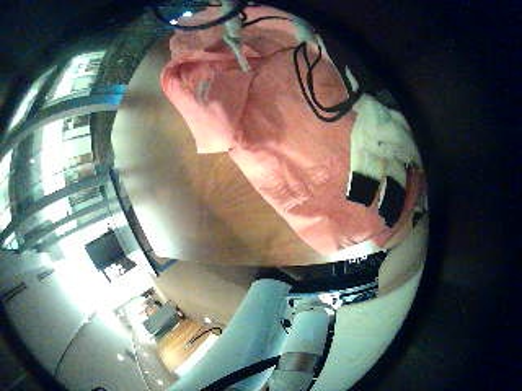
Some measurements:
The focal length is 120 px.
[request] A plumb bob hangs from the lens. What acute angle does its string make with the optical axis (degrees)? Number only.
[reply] 20
